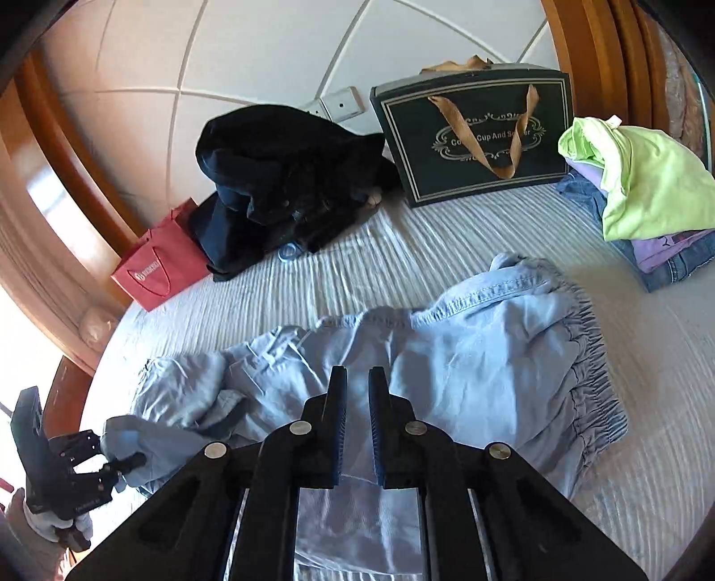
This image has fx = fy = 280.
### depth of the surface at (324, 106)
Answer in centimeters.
57.0

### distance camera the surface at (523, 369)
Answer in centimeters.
14.8

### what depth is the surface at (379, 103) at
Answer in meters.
0.263

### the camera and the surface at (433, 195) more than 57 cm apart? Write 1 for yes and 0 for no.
0

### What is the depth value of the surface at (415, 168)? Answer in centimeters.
33.2

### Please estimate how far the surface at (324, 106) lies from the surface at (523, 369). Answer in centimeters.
71.3

